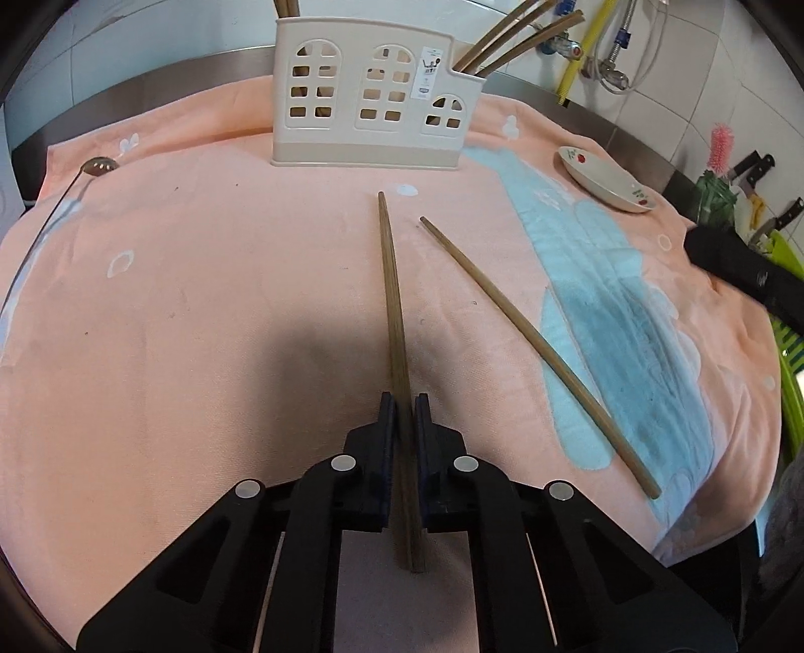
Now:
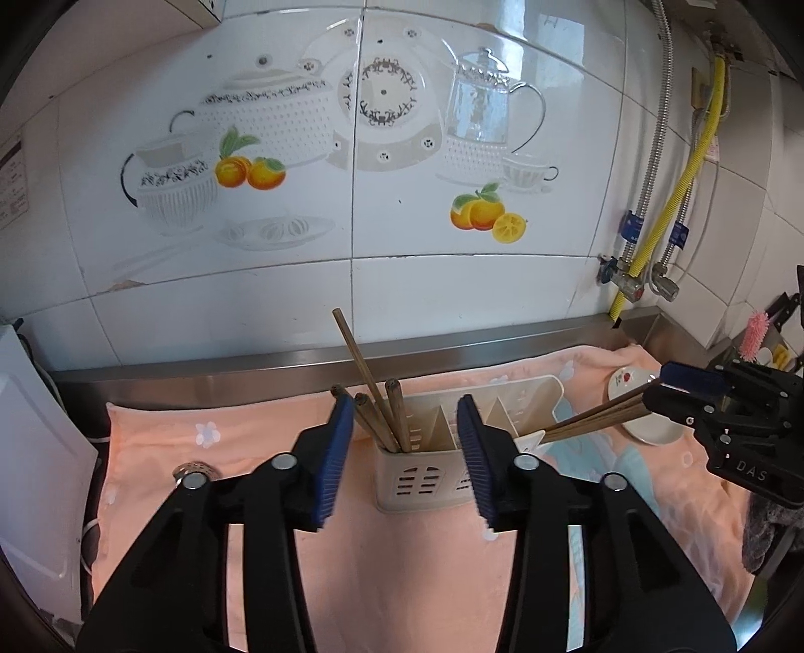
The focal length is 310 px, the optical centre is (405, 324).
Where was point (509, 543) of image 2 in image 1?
[433, 202]
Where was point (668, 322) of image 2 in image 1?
[627, 136]
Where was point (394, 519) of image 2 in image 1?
[286, 168]
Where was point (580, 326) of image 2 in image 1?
[519, 81]
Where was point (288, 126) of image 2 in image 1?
out of view
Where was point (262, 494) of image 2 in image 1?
on the gripper
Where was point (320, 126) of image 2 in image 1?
out of view
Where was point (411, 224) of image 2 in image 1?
out of view
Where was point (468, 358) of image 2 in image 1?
hidden
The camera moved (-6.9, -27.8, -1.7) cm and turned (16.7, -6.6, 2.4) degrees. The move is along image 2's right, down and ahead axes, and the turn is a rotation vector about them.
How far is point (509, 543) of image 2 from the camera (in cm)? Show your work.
Match in image 1: (433, 202)
Lens distortion: too large to triangulate
Estimated depth ~ 27.1 cm
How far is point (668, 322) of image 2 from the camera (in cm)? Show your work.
Match in image 1: (627, 136)
Lens distortion: too large to triangulate
Estimated depth ~ 48.4 cm
